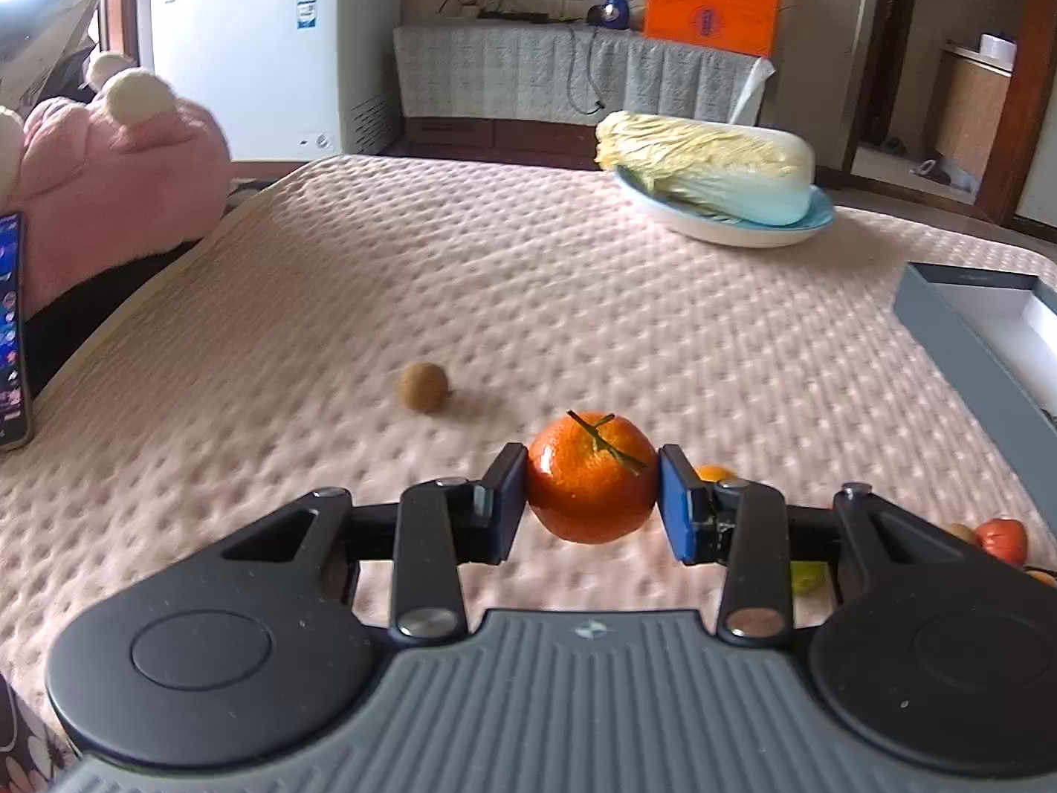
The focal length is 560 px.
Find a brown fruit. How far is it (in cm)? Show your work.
Location: (424, 386)
Edges: (424, 360), (424, 415)
Size in the image = 415 - 360 = 55 px
Real size ~ 2.6 cm
Depth = focal length * real size / size in the image = 560 * 2.6 / 55 = 26.5 cm
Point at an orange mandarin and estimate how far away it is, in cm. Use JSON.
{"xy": [593, 477], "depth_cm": 13.5}
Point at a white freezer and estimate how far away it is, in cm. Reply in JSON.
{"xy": [276, 33], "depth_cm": 137.3}
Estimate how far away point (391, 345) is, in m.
0.302
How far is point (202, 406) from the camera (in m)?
0.236
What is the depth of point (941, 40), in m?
2.706
